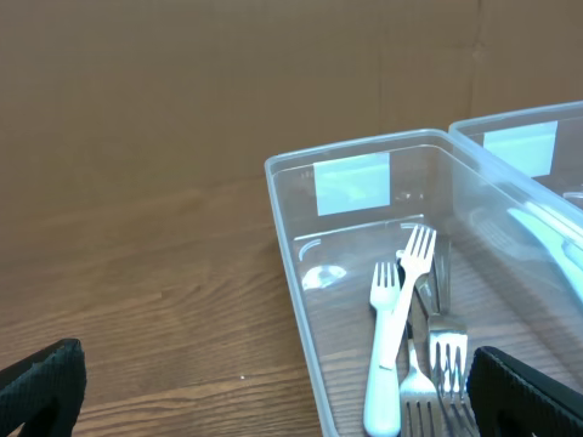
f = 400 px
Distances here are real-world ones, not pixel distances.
### Calculate the distance from point column 499, row 322 to point column 96, row 416. Answer in a sentence.
The actual distance between point column 499, row 322 and point column 96, row 416 is close to 31.0 cm.

### Determine whether point column 12, row 395 or point column 499, row 322 is closer to the camera. Answer in a sentence.
Comparing point column 12, row 395 and point column 499, row 322, the smaller distance from the camera belongs to point column 12, row 395.

### For this photo, is point column 537, row 288 or point column 113, row 174 closer to the camera? Answer in a sentence.
Looking at point column 537, row 288 and point column 113, row 174, what sits nearer the lens is point column 537, row 288.

### If you stretched a string from point column 175, row 179 straight to point column 321, row 68, how long would it be? Answer in a sentence.
The real-world distance between point column 175, row 179 and point column 321, row 68 is approximately 26.9 cm.

### does point column 175, row 179 exceed 40 cm in distance from the camera
Yes

### What's the camera-distance offset of point column 321, row 68 beyond point column 96, row 416? Answer in a sentence.
Relative to point column 96, row 416, point column 321, row 68 is further back by 27.7 cm.

